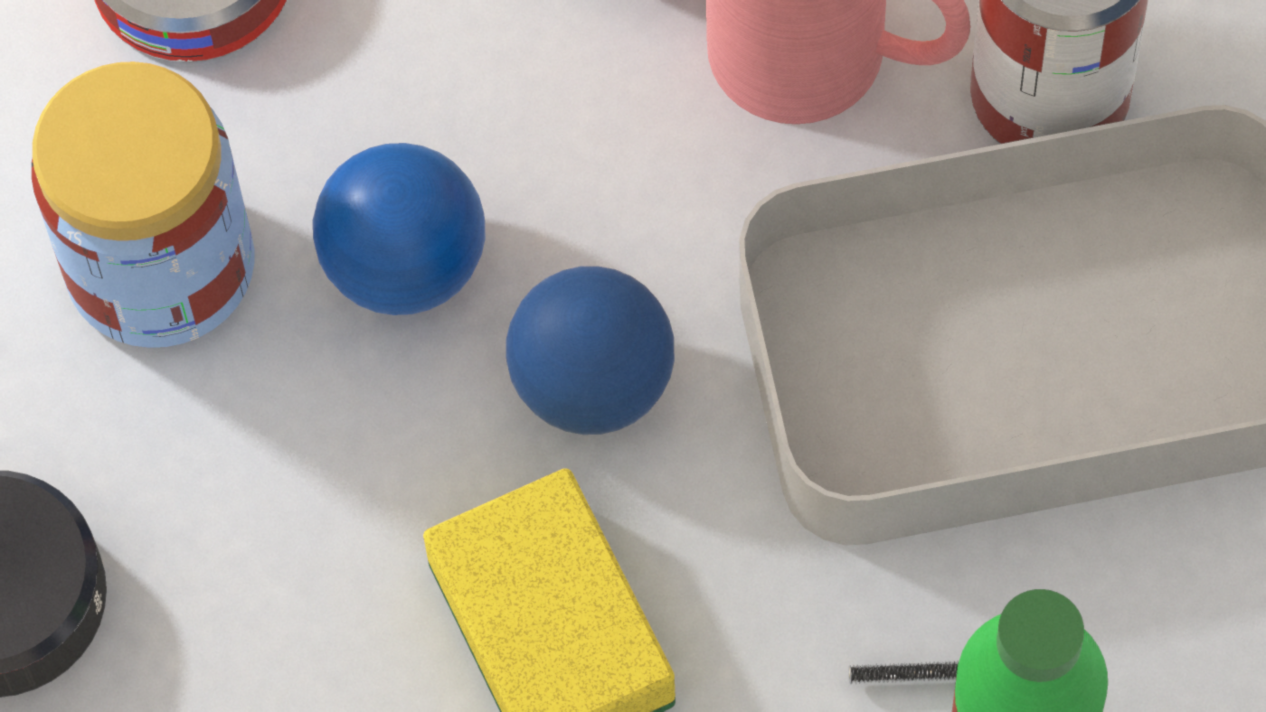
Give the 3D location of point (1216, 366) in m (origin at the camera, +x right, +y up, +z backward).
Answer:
(0.233, -0.004, -1.750)

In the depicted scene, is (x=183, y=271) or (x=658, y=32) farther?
(x=658, y=32)

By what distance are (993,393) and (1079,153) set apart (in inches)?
4.08

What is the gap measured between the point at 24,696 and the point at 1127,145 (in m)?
0.490

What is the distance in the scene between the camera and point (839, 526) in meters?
1.709

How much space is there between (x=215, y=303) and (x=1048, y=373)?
0.334 m

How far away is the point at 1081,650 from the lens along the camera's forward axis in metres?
1.536

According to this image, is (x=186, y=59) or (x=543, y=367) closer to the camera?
(x=543, y=367)

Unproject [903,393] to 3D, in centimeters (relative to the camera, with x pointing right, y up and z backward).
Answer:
(10.8, -1.5, -174.8)

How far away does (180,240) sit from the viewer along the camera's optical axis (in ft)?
5.522

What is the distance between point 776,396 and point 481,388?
0.424 feet

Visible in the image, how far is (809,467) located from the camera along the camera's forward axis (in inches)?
68.36

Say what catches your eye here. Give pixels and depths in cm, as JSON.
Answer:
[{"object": "ball", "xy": [399, 229], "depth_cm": 171.4}]

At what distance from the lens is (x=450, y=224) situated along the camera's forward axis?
1.721m

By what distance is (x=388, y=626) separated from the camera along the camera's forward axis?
5.633 feet

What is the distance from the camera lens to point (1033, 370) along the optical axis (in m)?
1.751

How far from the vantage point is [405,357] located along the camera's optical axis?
69.42 inches
